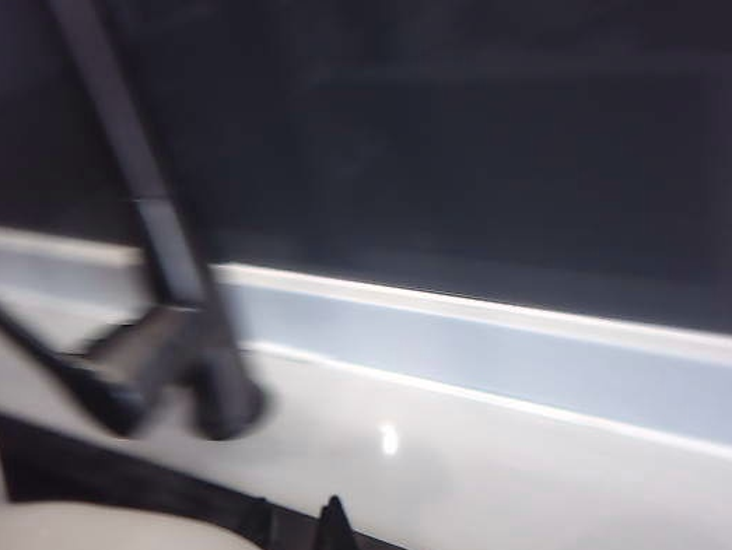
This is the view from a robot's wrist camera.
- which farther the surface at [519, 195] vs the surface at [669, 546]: the surface at [519, 195]
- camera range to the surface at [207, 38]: 33.8 centimeters
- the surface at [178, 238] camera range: 30.6 centimeters
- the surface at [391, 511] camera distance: 30.3 centimeters
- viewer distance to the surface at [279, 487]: 32.3 centimeters
